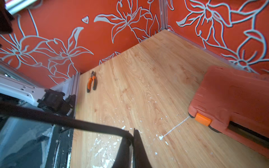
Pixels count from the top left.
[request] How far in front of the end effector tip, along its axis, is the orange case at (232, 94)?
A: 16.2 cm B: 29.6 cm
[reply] A
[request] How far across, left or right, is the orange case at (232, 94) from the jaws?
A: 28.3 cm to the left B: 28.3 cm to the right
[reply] B
